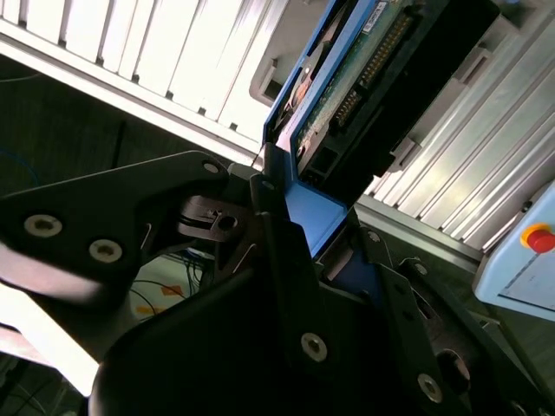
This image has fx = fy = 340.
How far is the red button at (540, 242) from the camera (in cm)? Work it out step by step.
Real size: about 2.9 cm
Edge pixels: (540, 230), (540, 253)
Size in pixels = 253 - 230 = 23 px
Depth = focal length * real size / size in pixels = 340 * 2.9 / 23 = 42.9 cm
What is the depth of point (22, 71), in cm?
115.7
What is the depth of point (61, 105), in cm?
121.2
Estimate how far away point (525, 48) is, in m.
0.358
